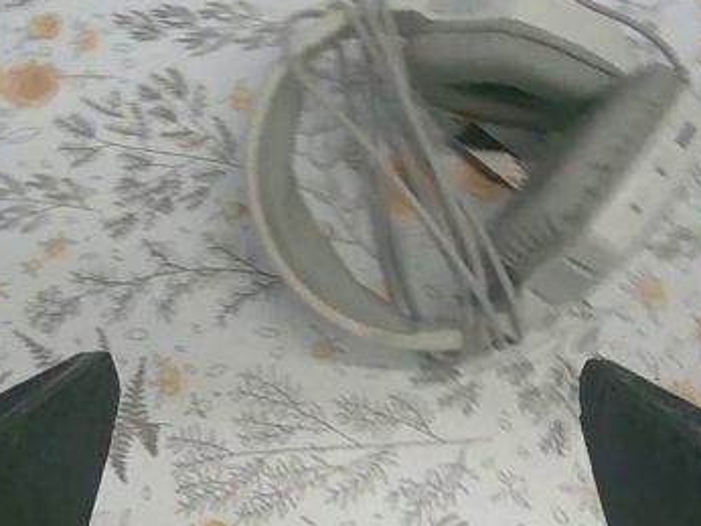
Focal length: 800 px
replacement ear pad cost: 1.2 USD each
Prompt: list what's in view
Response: headphones, cable, patterned cloth, two dark gripper fingers

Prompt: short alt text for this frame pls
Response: Wrist view of a light-coloured headset on botanical-print fabric

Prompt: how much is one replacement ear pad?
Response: One replacement ear pad costs 1.2 USD.

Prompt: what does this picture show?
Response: A pair of pale over-ear headphones with a cable looped around the band sits on a plant-print surface, with dark gripper fingers at the bottom corners.

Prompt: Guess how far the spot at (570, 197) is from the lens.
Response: 32.4 cm.

